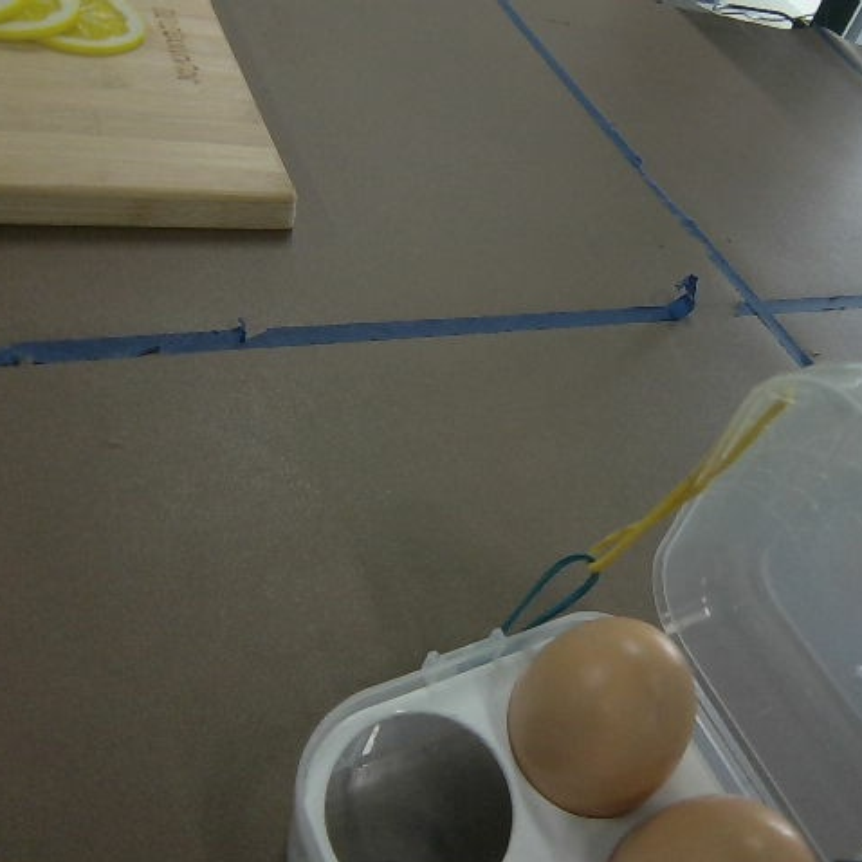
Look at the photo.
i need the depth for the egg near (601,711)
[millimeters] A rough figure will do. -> 189
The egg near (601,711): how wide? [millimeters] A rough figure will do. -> 46
